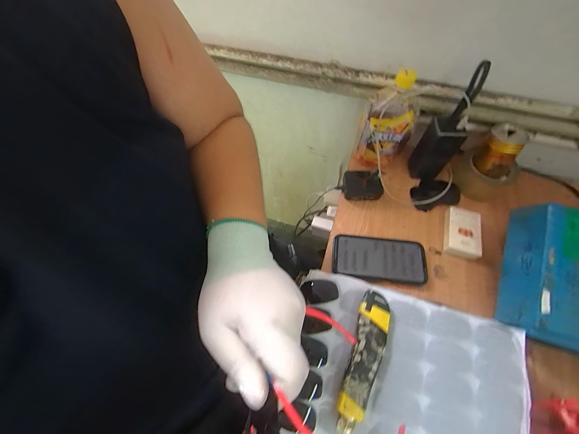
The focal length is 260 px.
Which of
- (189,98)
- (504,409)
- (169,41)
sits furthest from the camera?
(504,409)

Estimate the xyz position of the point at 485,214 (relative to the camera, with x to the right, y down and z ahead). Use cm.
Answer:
(39.4, -0.5, 52.6)

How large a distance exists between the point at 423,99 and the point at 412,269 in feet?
1.080

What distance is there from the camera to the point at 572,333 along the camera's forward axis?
0.346 meters

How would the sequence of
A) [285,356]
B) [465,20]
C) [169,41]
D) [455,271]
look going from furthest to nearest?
[455,271], [465,20], [169,41], [285,356]

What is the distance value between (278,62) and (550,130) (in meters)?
0.538

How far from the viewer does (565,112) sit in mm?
453

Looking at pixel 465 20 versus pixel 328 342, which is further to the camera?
pixel 465 20

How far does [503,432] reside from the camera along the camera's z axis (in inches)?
11.44

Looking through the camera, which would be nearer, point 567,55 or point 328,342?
point 328,342

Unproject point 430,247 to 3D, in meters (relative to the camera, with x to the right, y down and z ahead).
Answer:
(0.269, 0.058, 0.498)

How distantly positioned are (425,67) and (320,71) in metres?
0.204

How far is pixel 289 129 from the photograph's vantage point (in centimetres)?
69.9

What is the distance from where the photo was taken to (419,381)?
1.040 feet

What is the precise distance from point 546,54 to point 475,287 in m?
0.398

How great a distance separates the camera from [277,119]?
674 mm

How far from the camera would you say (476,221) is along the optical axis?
487 millimetres

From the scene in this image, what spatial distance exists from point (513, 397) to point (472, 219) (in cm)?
28.9

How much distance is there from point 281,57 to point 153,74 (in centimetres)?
38.5

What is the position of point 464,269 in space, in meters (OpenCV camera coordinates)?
(0.319, 0.096, 0.476)

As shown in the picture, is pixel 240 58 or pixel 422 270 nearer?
pixel 422 270

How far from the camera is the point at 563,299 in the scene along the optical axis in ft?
1.168

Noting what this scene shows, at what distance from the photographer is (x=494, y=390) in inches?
12.24
